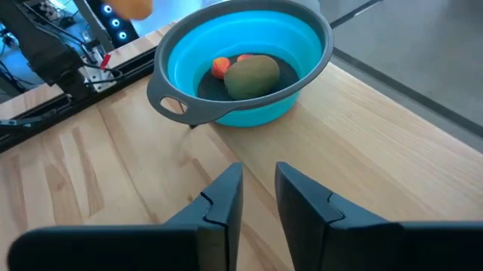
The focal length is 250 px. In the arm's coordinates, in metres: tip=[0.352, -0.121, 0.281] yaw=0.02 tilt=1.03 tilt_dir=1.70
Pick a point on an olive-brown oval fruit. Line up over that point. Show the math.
Olive-brown oval fruit: at (253, 75)
Spot straight below the gripper: below the image
Gap right in the image: about -0.011 m
Gap up in the image: about 0.179 m
Image right, in the arm's axes = (cos(yaw), sin(yaw)) = (cos(0.02), sin(0.02)) = (1.000, 0.020)
Image up, in the arm's axes = (-sin(yaw), cos(yaw)) = (-0.020, 1.000)
Move = gap right * image right + gap up * image up = -0.011 * (1.000, 0.020) + 0.179 * (-0.020, 1.000) = (-0.015, 0.179) m
Goal = tip + move = (0.352, -0.121) + (-0.015, 0.179) = (0.337, 0.058) m
Length of the move = sqrt((-0.015)^2 + 0.179^2) = 0.180 m
Lined up before moving (within 0.02 m)? 0.180 >= 0.02, so no
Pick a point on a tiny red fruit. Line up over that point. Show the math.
Tiny red fruit: at (219, 67)
Spot straight below the gripper: below the image
Gap right in the image: about -0.057 m
Gap up in the image: about 0.227 m
Image right, in the arm's axes = (cos(yaw), sin(yaw)) = (cos(0.02), sin(0.02)) = (1.000, 0.020)
Image up, in the arm's axes = (-sin(yaw), cos(yaw)) = (-0.020, 1.000)
Move = gap right * image right + gap up * image up = -0.057 * (1.000, 0.020) + 0.227 * (-0.020, 1.000) = (-0.062, 0.226) m
Goal = tip + move = (0.352, -0.121) + (-0.062, 0.226) = (0.290, 0.105) m
Length of the move = sqrt((-0.062)^2 + 0.226^2) = 0.234 m
Lined up before moving (within 0.02 m)? 0.234 >= 0.02, so no
